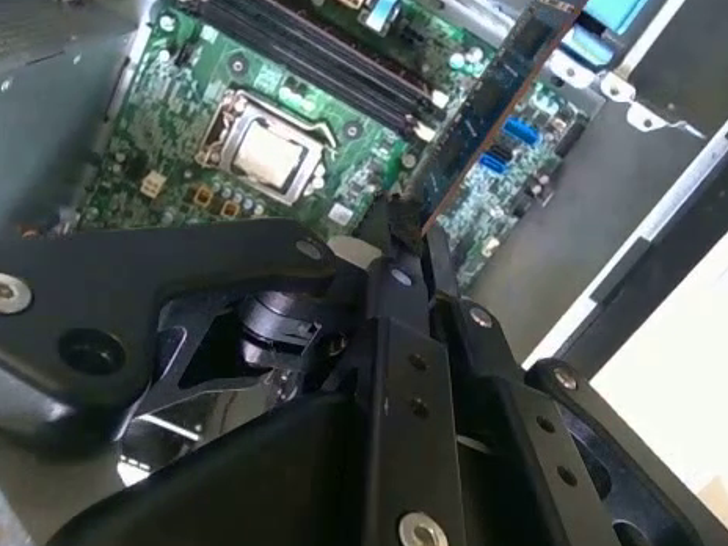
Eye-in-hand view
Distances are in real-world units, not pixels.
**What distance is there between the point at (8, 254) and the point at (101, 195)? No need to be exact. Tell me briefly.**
Just about 0.35 m.

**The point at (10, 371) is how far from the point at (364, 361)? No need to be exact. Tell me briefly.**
They're about 0.05 m apart.

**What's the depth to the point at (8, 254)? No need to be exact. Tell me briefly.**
It's about 0.08 m away.

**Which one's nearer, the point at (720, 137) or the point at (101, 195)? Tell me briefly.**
Should be the point at (720, 137).

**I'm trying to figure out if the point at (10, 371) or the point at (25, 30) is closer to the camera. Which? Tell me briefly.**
Looks like the point at (10, 371).

